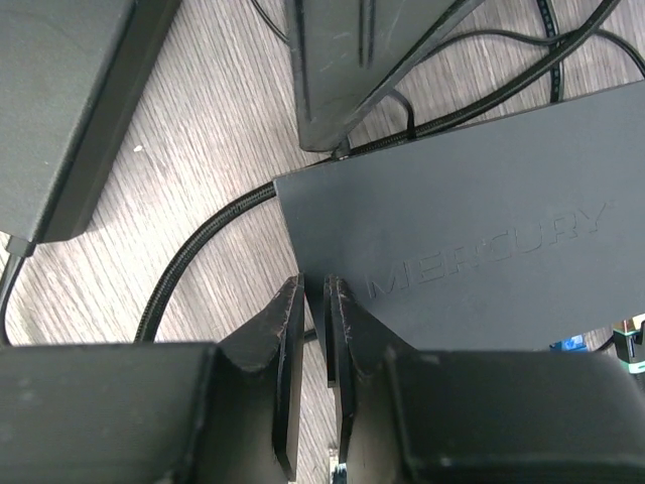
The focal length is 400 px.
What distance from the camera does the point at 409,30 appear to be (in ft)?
0.361

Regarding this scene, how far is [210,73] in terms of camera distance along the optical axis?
14.9 centimetres

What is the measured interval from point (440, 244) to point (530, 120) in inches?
2.11

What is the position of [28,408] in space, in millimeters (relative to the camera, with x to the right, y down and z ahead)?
(-24, 13, 31)

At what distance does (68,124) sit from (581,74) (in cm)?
20.0

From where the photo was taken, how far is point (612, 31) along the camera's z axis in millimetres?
168

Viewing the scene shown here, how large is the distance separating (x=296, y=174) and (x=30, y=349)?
10.5cm

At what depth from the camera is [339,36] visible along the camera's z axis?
0.370 ft

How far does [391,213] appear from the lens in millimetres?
138

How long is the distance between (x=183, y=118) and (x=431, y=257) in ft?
0.351

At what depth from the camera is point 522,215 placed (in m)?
0.142

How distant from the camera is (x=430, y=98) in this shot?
162 millimetres

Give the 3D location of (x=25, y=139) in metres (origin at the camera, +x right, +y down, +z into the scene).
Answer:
(-0.093, -0.032, 0.122)

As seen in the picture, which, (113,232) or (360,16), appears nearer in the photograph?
(360,16)

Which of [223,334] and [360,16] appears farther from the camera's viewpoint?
[223,334]

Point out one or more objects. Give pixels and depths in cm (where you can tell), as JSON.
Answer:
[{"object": "plug", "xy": [569, 344]}, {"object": "Mercury switch", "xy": [474, 252], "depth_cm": 14.2}]

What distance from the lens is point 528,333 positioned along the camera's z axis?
5.89 inches

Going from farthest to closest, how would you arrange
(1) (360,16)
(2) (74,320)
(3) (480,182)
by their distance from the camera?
(2) (74,320), (3) (480,182), (1) (360,16)
